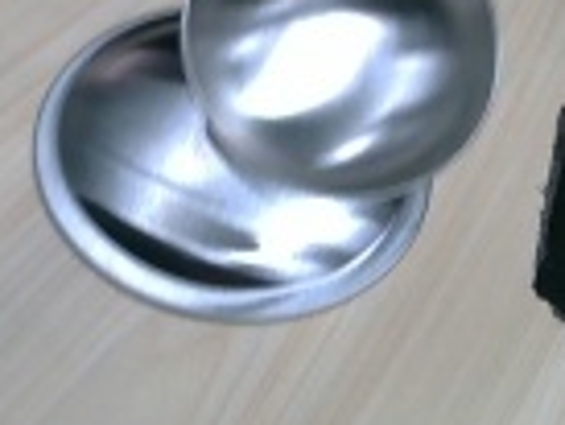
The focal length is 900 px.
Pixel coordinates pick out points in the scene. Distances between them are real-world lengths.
* **spatial distance the point at (307, 311) to the point at (480, 414):** 2.4 inches
* **direct distance the point at (200, 204)–the ladle at (344, 55):** 5.3 inches
* **the ladle at (344, 55) depth (from camera):** 7.7 inches
* **distance from camera to the point at (200, 204):** 12.6 inches
